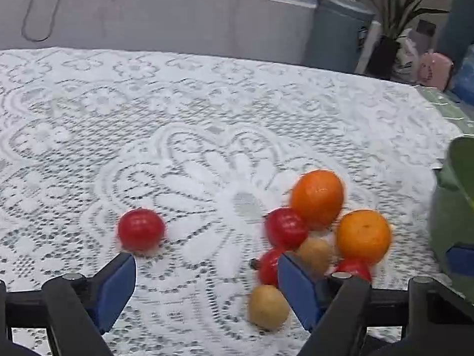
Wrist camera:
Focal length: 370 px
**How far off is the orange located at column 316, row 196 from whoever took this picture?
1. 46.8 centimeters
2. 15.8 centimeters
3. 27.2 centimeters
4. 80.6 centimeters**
3. 27.2 centimeters

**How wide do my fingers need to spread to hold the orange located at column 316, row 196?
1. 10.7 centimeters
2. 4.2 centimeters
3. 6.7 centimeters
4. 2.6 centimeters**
2. 4.2 centimeters

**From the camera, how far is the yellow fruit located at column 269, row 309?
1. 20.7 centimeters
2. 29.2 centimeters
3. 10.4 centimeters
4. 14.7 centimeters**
1. 20.7 centimeters

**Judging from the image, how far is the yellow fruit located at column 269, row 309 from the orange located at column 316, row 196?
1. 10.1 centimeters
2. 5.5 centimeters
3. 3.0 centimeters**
1. 10.1 centimeters

